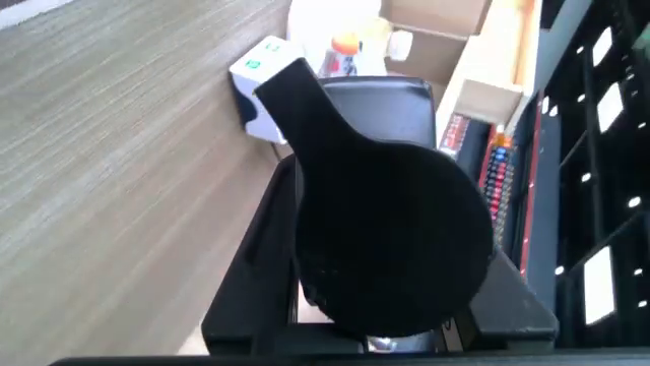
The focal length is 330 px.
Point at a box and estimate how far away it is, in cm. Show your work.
Position in the image: (271, 55)
Edges: (252, 135), (269, 35)
Size in pixels = sqrt((269 - 252)^2 + (135 - 35)^2) = 101 px
True size: about 13.7 cm
Depth = focal length * true size / size in pixels = 330 * 13.7 / 101 = 44.8 cm
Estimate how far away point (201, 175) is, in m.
0.45
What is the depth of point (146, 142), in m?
0.34
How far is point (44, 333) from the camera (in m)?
0.32
